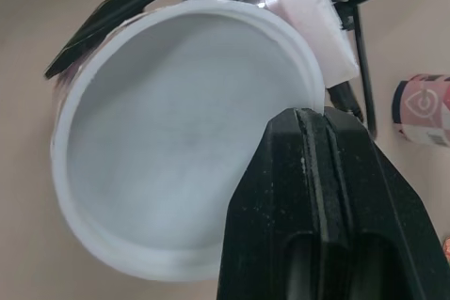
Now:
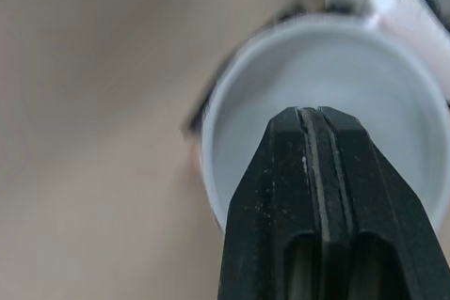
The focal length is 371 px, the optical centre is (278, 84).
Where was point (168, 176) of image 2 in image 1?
[39, 123]
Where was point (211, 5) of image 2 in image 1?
out of view
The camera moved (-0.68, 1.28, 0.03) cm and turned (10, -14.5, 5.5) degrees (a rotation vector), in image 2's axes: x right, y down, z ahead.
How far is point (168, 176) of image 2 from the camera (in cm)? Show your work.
Same point in image 1: (39, 123)
Lens distortion: small
Corrected for the turn = (39, 123) rotated by (-10, 14.5, -5.5) degrees = (157, 199)
Shift in y = 199 − 176 = 23 px
Pixels from centre = 199 − 84 = 115 px
Depth = (focal length × move down − pixels from centre × move ahead) ÷ shift = (371 × 1.28 − 115 × 0.03) ÷ 23 = (474.88 − 3.45) ÷ 23 = 471.43 ÷ 23 = 20.5 cm
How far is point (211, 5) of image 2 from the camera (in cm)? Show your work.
Same point in image 1: out of view, so can't triangulate
Estimated depth ≈ 22.4 cm
